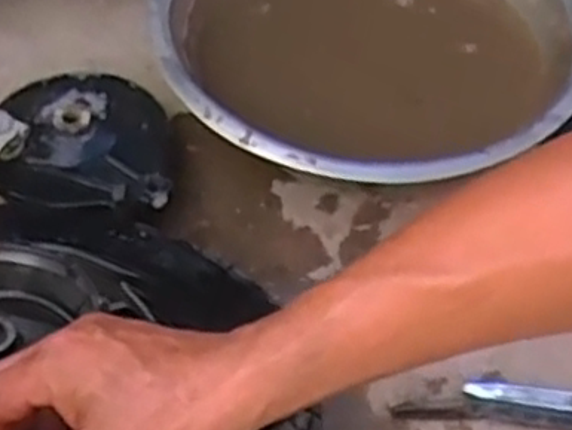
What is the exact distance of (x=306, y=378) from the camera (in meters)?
0.40

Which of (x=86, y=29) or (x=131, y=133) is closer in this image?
(x=131, y=133)

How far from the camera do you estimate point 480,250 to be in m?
0.36

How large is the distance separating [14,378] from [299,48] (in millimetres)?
575

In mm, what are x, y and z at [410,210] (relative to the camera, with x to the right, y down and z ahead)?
(110, -4, 807)

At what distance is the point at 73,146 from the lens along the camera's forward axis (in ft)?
2.51

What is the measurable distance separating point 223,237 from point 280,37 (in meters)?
0.24

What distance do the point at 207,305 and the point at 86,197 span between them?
0.536ft

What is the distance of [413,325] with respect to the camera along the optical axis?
1.249ft

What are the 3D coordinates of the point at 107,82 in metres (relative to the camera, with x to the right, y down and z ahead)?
(-0.155, -0.116, 0.817)

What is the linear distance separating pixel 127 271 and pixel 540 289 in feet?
1.19

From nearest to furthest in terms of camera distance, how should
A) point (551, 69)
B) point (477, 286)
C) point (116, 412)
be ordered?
point (477, 286), point (116, 412), point (551, 69)

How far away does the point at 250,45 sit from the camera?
2.992 ft

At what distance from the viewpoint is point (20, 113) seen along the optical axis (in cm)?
78.6

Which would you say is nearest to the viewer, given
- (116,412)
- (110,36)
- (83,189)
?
(116,412)

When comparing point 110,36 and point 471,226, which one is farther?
point 110,36

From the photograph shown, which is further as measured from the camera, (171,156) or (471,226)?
(171,156)

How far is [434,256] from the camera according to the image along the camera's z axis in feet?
1.21

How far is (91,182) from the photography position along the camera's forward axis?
749 mm

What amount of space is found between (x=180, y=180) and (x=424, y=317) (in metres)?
0.45

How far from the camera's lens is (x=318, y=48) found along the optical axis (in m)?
0.93

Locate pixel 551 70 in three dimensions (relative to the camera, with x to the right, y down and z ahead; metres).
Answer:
(0.243, -0.132, 0.824)

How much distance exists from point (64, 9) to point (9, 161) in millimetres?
275
